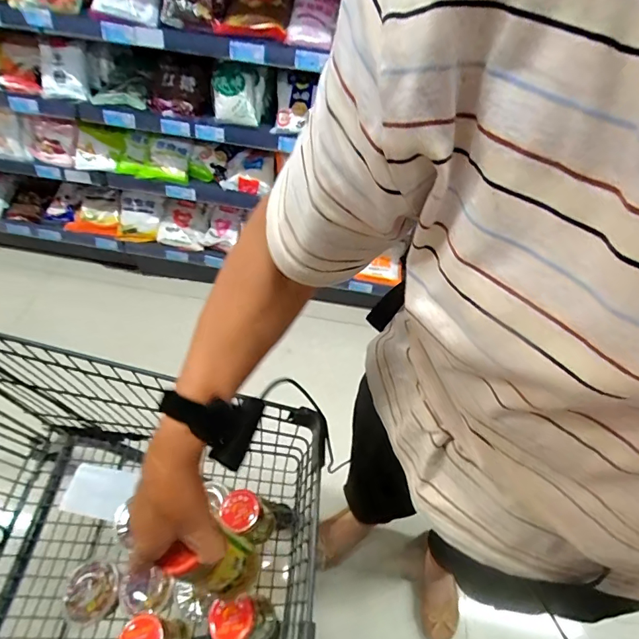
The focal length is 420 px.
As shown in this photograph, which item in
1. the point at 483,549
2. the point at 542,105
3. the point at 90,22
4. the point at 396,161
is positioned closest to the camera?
the point at 542,105

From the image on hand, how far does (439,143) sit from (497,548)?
32.6 cm

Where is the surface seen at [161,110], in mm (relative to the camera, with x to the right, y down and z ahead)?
(-440, -581, 1170)

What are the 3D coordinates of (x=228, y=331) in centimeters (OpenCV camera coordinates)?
(-7.7, 1.0, 35.7)

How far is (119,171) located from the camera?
1342mm

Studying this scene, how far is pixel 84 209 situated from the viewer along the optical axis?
1507 millimetres

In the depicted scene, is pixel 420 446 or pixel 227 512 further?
pixel 227 512

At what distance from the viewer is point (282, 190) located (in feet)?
0.996

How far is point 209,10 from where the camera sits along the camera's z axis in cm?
93.9

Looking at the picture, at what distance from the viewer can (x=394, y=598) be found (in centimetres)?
112.1

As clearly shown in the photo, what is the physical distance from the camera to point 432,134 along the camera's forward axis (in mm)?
177

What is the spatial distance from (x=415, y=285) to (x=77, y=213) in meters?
1.657

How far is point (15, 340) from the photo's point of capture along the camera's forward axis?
0.597 m

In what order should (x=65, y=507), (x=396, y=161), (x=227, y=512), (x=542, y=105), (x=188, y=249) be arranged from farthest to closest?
1. (x=188, y=249)
2. (x=65, y=507)
3. (x=227, y=512)
4. (x=396, y=161)
5. (x=542, y=105)

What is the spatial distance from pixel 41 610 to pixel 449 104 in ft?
3.102

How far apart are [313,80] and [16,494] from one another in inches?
44.29

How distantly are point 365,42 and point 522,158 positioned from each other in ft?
0.283

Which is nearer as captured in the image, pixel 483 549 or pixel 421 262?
pixel 421 262

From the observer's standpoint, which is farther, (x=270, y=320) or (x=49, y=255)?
(x=49, y=255)

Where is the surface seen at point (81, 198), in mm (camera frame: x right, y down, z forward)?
(-879, -449, 1559)

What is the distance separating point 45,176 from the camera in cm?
137.9

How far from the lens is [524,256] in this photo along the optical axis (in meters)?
0.180

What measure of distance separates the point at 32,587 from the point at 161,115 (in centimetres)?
111.3
